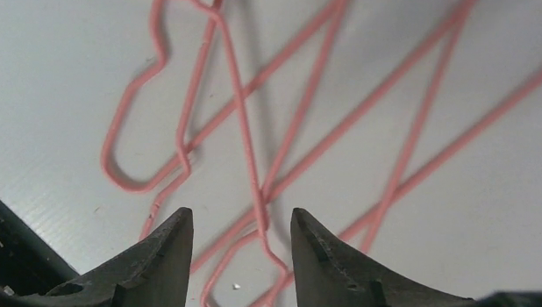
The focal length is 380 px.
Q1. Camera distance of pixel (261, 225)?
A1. Approximately 0.219 m

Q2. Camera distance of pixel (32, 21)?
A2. Approximately 0.185 m

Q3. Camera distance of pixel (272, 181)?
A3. Approximately 0.215 m

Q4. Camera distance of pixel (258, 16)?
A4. Approximately 0.192 m

